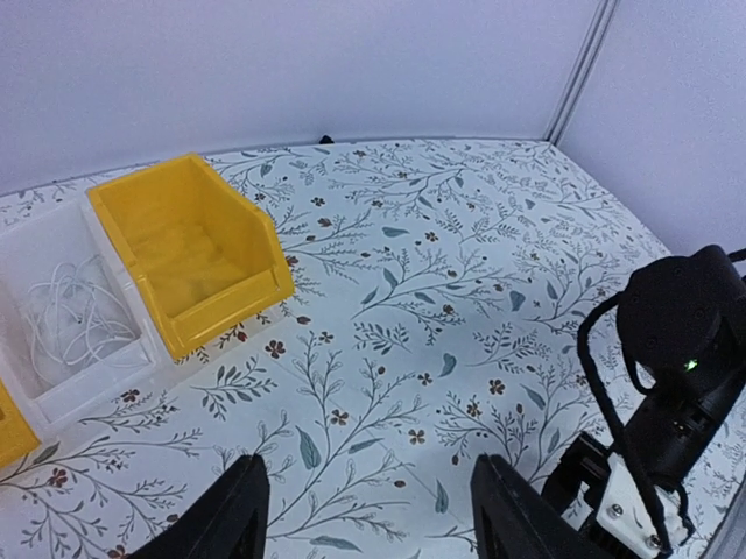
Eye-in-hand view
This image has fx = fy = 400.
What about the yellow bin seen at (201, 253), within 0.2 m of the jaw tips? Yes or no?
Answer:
no
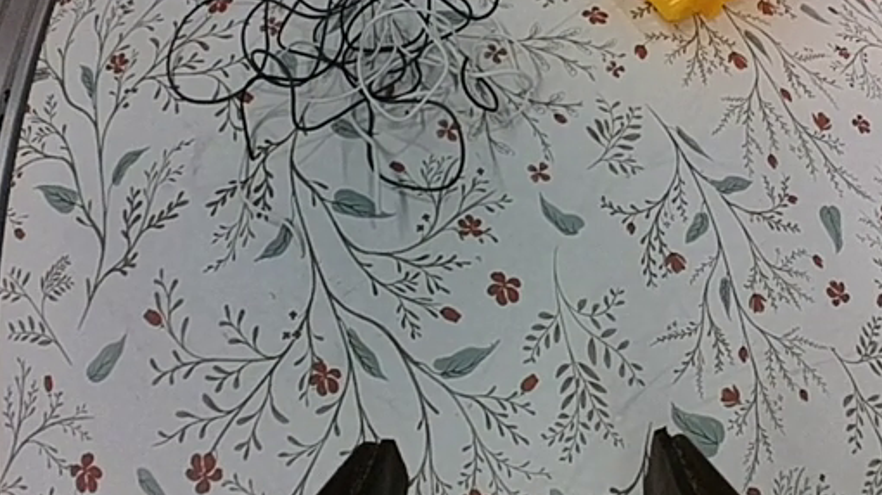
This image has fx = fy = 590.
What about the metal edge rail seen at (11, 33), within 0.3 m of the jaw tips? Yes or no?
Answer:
no
